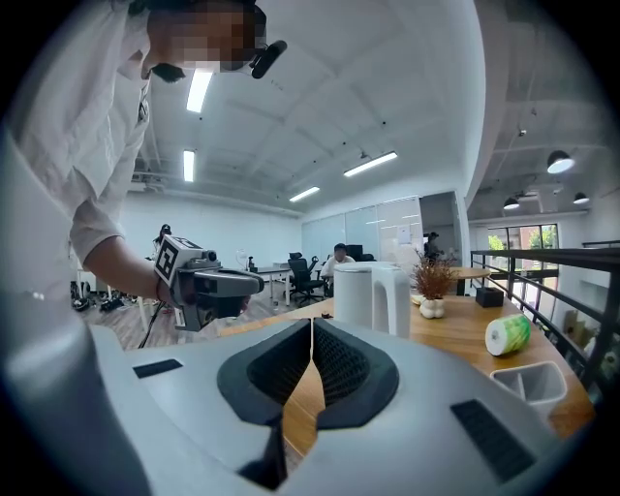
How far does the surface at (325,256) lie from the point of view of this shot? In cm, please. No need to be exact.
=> 521 centimeters.
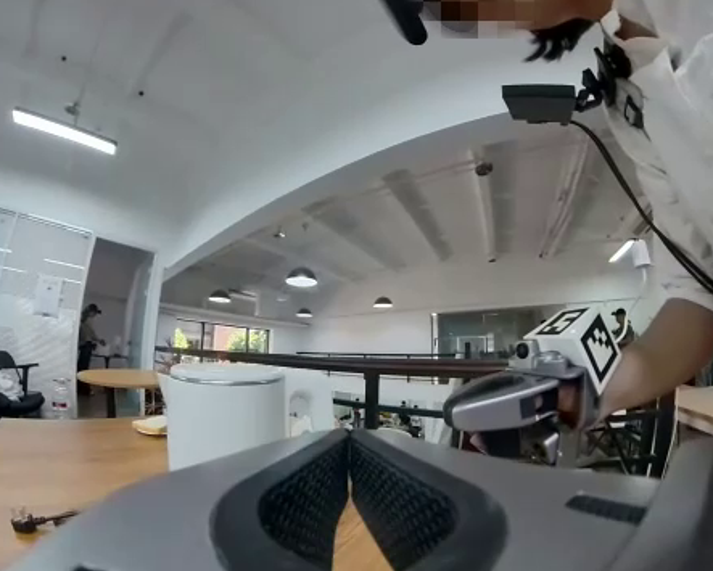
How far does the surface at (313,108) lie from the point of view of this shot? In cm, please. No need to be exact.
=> 195 centimeters.
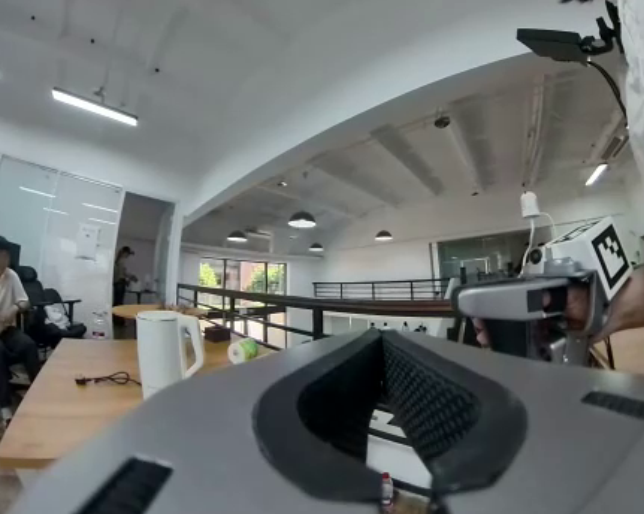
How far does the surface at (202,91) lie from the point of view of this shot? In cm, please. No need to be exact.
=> 282 centimeters.
